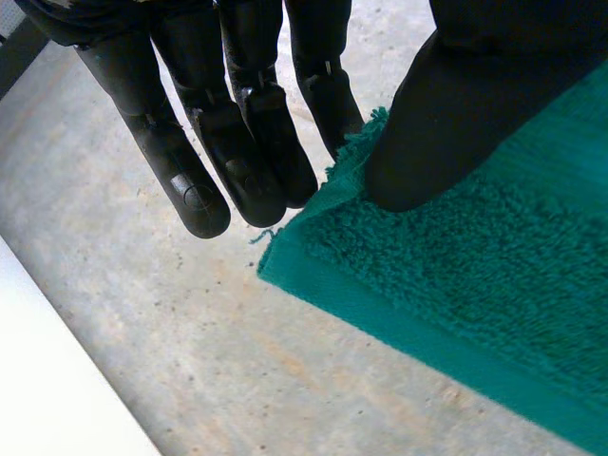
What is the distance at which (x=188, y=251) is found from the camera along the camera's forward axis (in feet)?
2.129

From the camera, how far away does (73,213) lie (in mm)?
785

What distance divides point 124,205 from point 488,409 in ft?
2.294

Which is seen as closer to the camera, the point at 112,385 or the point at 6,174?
the point at 112,385

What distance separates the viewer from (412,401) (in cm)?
45.2

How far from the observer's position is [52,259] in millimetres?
760

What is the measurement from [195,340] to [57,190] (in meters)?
0.522

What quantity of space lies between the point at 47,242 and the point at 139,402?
42.6 cm

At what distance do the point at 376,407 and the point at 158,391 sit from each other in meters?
0.340

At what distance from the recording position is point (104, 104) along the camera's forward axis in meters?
0.869

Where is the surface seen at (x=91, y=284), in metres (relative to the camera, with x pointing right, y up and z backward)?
(-0.404, -0.101, -0.702)

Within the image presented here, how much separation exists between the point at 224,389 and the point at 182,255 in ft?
0.785

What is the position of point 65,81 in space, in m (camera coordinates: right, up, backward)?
(-0.620, 0.388, -0.955)

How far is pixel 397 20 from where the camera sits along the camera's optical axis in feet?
2.165

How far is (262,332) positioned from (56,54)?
1000mm

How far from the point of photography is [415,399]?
45.2 centimetres

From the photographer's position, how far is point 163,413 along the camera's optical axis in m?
0.563

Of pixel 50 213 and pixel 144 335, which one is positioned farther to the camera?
pixel 50 213

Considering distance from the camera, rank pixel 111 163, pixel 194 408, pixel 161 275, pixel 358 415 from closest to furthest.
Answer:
pixel 358 415, pixel 194 408, pixel 161 275, pixel 111 163

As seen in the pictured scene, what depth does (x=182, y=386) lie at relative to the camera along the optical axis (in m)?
0.567

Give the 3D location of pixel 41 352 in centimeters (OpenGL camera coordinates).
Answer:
(-42.9, -19.8, -60.1)

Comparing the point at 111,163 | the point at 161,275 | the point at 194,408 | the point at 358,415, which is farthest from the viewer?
the point at 111,163
